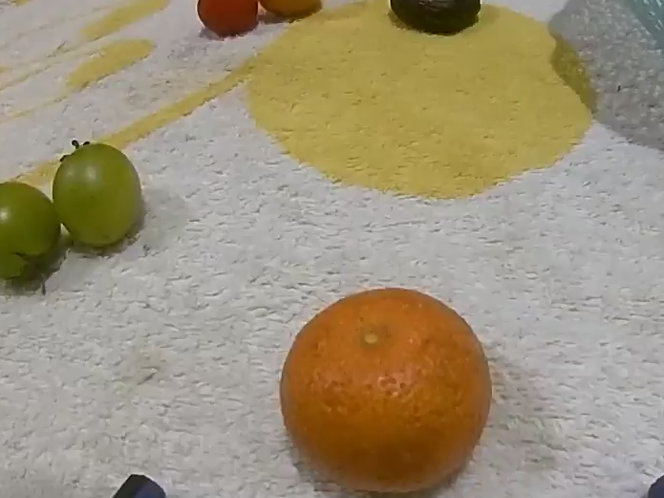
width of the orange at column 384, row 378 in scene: 4 centimeters
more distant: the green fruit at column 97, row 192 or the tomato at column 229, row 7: the tomato
